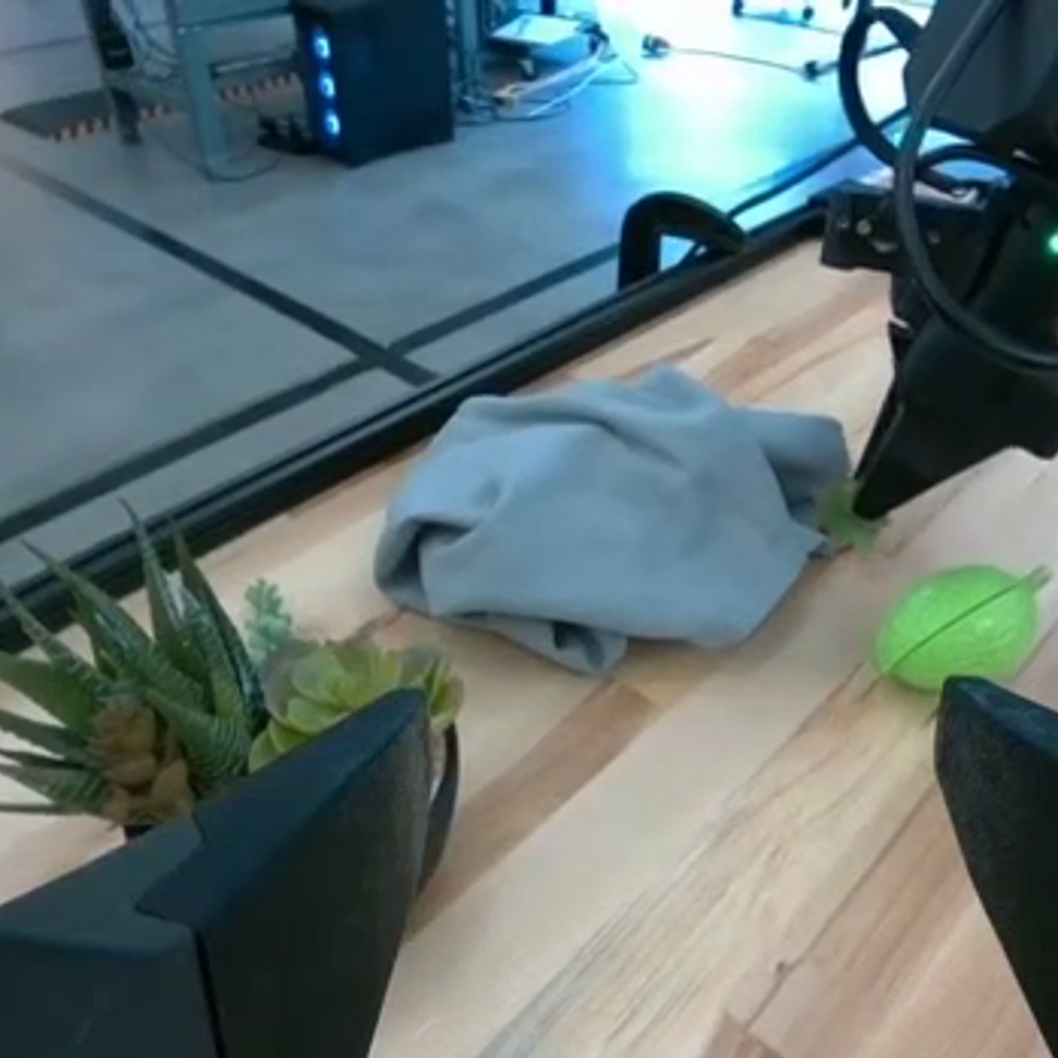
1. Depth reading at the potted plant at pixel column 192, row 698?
11.0 in
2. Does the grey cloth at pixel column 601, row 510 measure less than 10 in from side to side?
yes
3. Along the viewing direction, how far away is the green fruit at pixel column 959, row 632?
15.3 in
